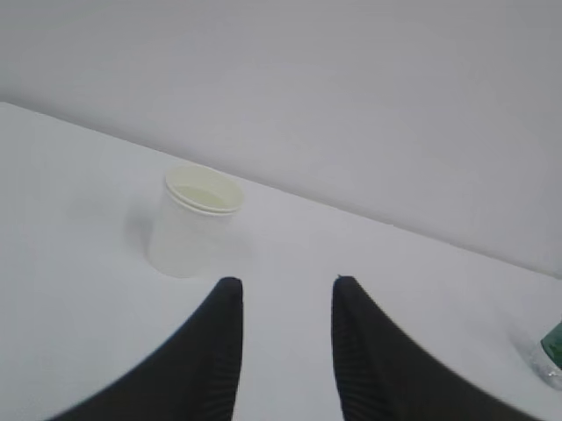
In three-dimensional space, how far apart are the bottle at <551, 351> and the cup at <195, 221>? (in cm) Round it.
48 cm
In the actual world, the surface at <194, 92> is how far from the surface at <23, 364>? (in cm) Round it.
40 cm
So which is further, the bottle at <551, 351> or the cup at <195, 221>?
The bottle
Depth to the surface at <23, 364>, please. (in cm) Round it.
27 cm
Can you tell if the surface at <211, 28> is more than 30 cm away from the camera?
Yes
